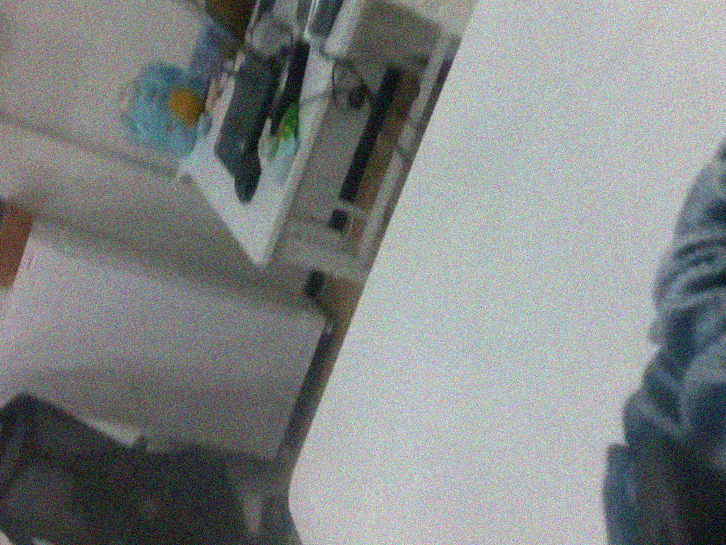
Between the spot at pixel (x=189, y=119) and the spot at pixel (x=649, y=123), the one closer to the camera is the spot at pixel (x=649, y=123).
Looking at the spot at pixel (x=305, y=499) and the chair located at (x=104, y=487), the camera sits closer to the spot at pixel (x=305, y=499).
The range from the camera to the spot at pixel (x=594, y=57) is 0.56 m.
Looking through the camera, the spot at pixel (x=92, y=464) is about 2.70 m away.
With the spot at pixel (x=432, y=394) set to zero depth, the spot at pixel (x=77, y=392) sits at 2.41 m.
